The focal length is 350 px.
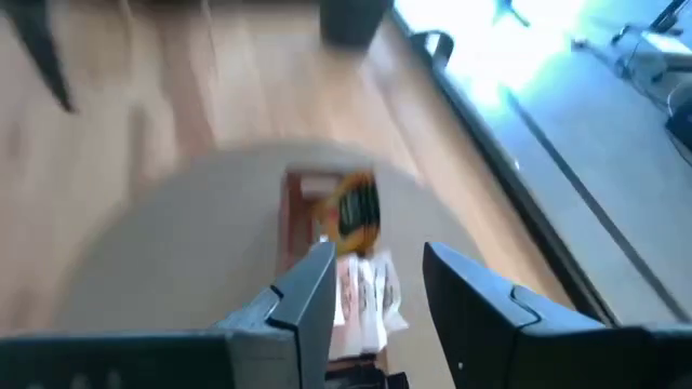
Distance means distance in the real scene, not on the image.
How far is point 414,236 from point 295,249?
0.134 m

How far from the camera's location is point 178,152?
359 mm

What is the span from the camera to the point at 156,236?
304 millimetres

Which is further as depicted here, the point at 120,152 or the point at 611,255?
the point at 611,255

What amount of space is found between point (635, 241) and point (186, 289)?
1.871 meters

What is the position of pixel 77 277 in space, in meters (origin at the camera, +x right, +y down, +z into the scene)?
(-0.215, 0.065, 0.272)

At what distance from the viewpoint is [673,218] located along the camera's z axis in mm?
1654

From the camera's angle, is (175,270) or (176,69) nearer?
(175,270)

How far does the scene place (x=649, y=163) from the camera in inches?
73.46

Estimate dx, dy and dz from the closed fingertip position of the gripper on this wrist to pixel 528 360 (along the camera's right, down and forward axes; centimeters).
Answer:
(1.8, 0.8, -5.4)

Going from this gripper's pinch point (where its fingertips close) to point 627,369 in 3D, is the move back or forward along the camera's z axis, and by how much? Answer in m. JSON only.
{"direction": "back", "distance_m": 0.071}

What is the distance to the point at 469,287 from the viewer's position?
0.075 m

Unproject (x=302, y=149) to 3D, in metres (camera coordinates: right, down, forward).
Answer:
(-0.055, -0.051, 0.396)

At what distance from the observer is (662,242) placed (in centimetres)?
155.5

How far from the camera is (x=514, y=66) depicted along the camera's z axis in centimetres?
217.3

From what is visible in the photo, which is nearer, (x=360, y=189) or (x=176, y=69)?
(x=360, y=189)

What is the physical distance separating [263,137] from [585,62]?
276.3 cm

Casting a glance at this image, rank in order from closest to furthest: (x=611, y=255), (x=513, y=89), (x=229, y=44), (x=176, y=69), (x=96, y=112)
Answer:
(x=96, y=112)
(x=176, y=69)
(x=229, y=44)
(x=611, y=255)
(x=513, y=89)

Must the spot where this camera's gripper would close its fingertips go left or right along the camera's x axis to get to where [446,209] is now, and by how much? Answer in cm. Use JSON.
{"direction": "right", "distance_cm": 9.5}

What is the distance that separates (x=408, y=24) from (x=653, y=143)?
85.50 inches

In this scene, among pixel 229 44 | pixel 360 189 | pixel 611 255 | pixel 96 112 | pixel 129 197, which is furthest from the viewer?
pixel 611 255

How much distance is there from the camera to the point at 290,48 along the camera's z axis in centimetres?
50.1

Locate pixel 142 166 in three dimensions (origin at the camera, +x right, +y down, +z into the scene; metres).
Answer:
(-0.205, -0.028, 0.341)

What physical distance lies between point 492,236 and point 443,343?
0.319 metres

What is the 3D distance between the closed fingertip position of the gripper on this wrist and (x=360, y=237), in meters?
0.157

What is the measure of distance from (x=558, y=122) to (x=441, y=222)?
1.913 metres

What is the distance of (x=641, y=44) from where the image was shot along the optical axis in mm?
2444
